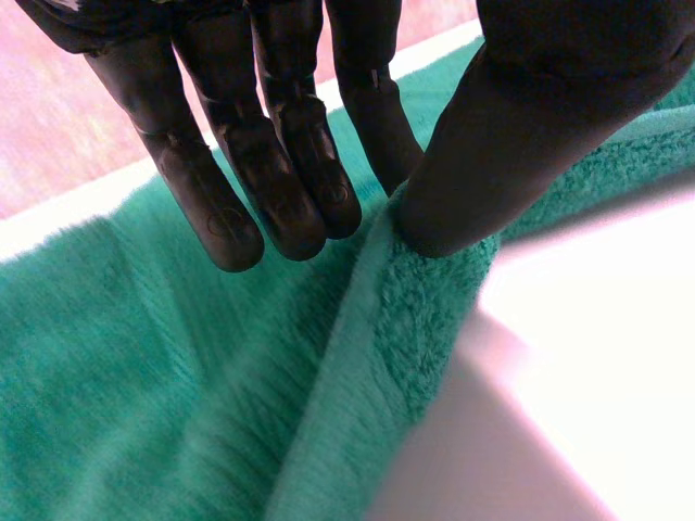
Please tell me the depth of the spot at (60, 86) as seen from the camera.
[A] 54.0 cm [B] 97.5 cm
A
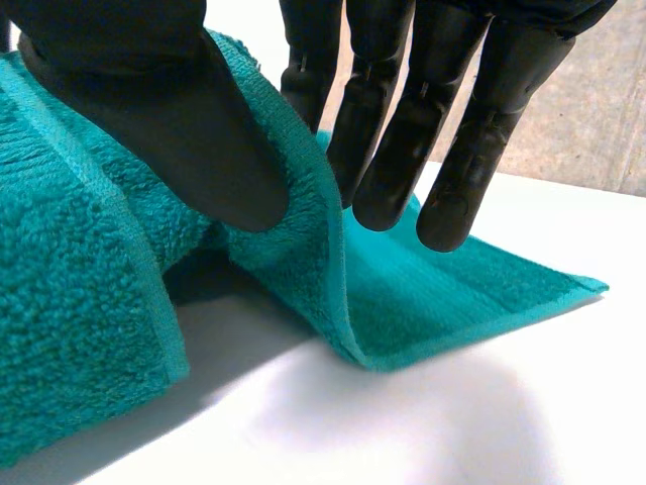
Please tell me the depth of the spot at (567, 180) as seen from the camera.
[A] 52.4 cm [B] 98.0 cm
A
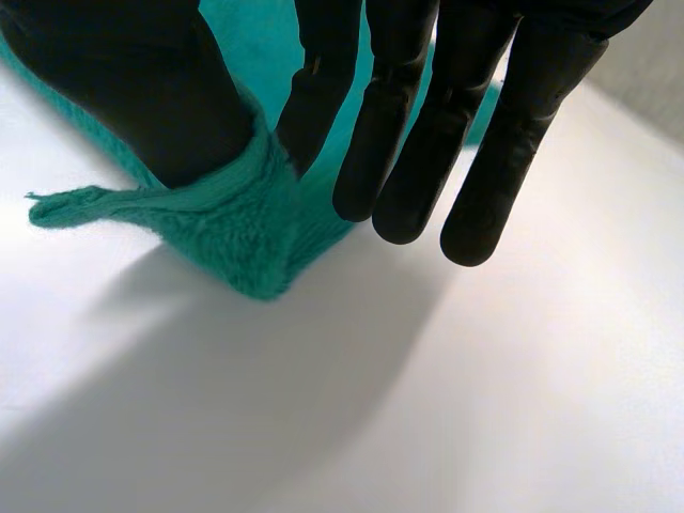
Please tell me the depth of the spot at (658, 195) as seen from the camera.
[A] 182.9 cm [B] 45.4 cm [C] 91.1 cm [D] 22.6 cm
B
